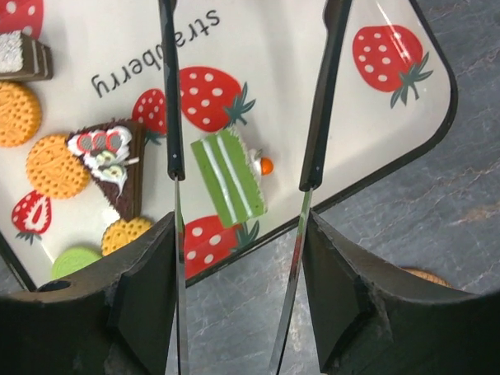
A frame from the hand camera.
Operator: A vertical partition drawn in the image halfway between the yellow cookie at pixel (7,110) and the green cake slice at pixel (229,175) splits the picture in two. Which part holds the green cake slice at pixel (229,175): left or right?
A. right B. left
Robot: A.
Operator: From the camera's view, to which side is the gripper displaced from the yellow cookie at pixel (7,110), left or right?
A. left B. right
Robot: B.
Operator: Treating the picture as a map oriented with south at the top, which is further south: the green cake slice at pixel (229,175) or the yellow cookie at pixel (7,110)?
A. the yellow cookie B. the green cake slice
Robot: A.
